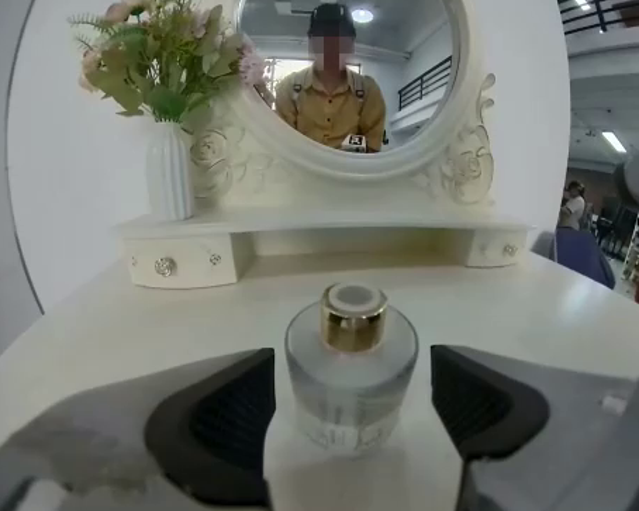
checking depth order, point (225,285) or point (155,235) nearer the camera? Tell me briefly.
Should be point (155,235).
depth from camera for point (230,393)
Tell me briefly.
Somewhere near 78 mm.
Please tell me the depth of point (379,187) as seen from the camera. Tell me briefly.
370 mm.
At what distance from the camera does point (470,311) appear? Answer in a sentence.
The camera is 229 mm from point (470,311).
Depth reading at point (441,214)? Tell me briefly.
About 322 mm from the camera.
